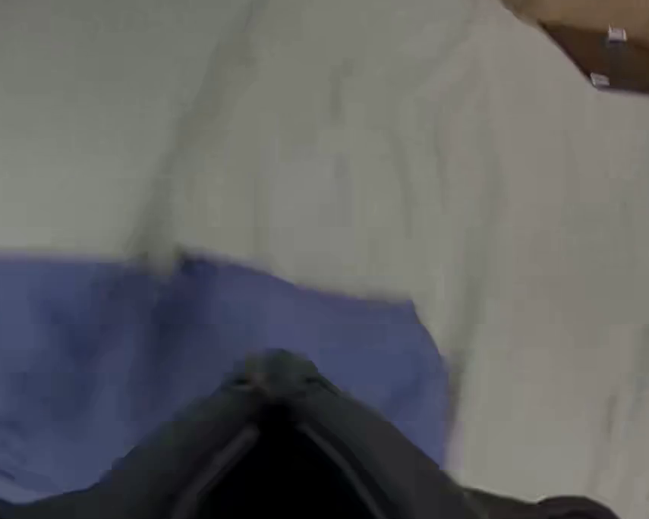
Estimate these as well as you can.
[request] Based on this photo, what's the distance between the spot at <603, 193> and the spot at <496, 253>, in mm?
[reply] 150mm
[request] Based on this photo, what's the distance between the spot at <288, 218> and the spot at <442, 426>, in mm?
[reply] 173mm
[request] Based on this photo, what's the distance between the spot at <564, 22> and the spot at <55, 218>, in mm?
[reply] 702mm
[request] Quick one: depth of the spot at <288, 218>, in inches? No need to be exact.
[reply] 12in
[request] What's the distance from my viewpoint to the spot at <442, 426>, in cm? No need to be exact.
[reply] 24cm
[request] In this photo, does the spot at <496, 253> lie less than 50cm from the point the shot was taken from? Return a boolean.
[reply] true
